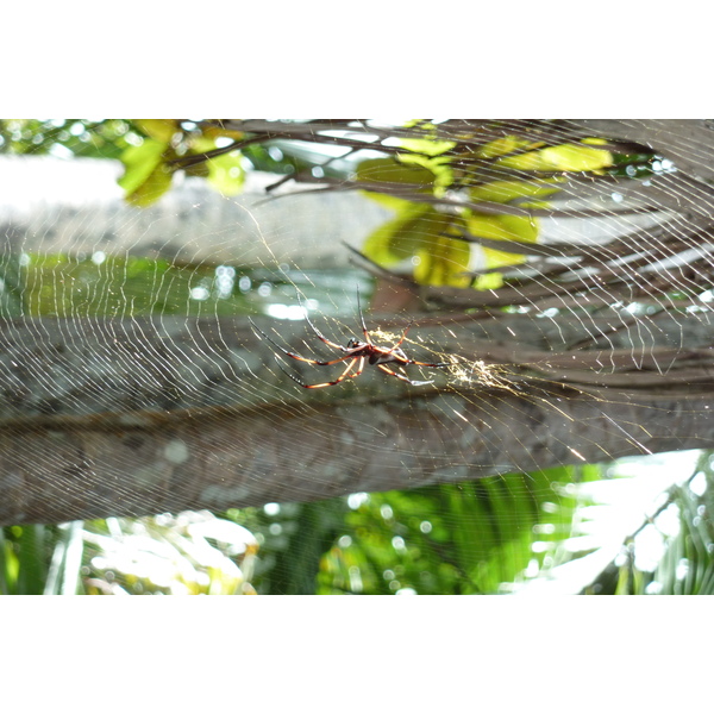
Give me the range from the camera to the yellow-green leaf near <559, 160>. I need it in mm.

The camera is 950 mm from the yellow-green leaf near <559, 160>.

